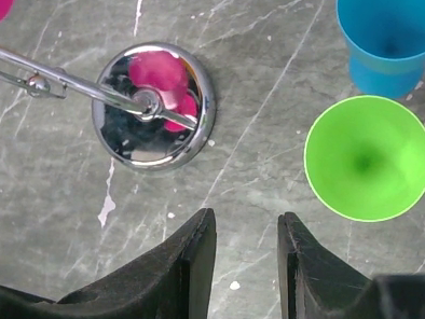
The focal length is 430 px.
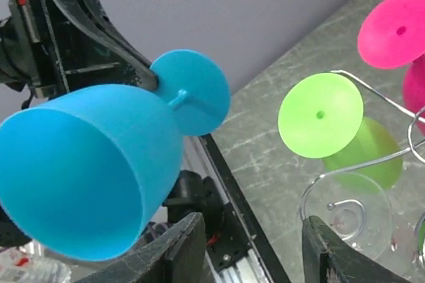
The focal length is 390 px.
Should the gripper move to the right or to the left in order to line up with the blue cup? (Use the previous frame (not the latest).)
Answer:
Right.
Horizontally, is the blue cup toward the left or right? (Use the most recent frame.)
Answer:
Left.
